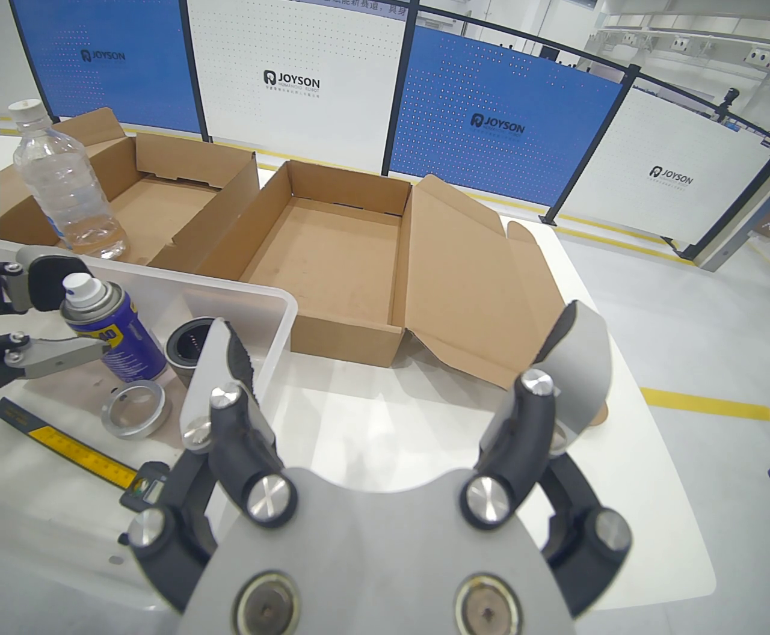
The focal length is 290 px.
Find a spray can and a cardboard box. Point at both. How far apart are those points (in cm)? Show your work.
Spray can: at (97, 309), depth ≈ 19.3 cm
Cardboard box: at (373, 257), depth ≈ 43.5 cm
Gap in the image plane ≈ 20.4 cm
Depth gap = 43.5 − 19.3 = 24.2 cm
Total distance = √(gap in the image plane² + depth gap²) = √(20.4² + 24.2²) = 31.7 cm
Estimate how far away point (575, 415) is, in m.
0.08
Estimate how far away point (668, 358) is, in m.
1.50
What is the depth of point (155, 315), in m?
0.27
